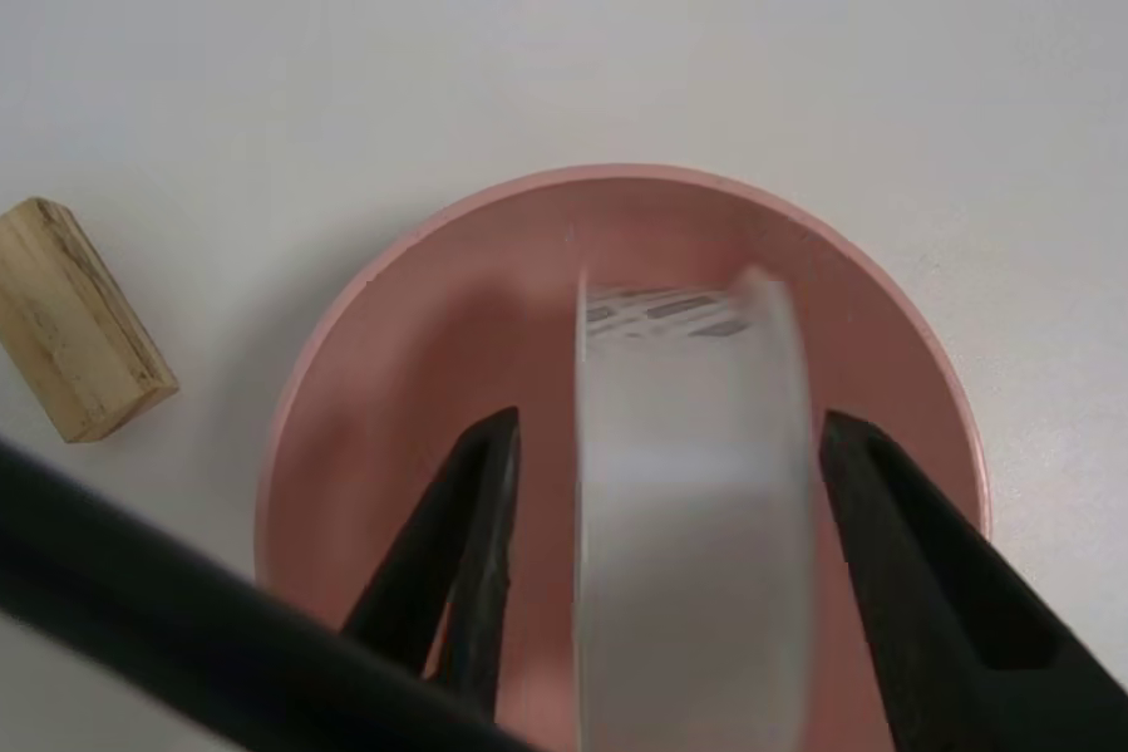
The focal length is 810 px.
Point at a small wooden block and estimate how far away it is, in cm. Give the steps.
Location: (60, 319)
Endpoints: (8, 353), (117, 283)
Size in pixels = √((117 - 8)² + (353 - 283)²) = 130 px
Physical size ≈ 3.4 cm
Distance = focal length · physical size / size in pixels = 810 · 3.4 / 130 = 21.2 cm
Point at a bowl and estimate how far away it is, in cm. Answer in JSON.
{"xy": [407, 327], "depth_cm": 18.4}
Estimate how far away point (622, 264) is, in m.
0.191
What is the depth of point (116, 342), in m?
0.221
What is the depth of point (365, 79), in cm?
23.5
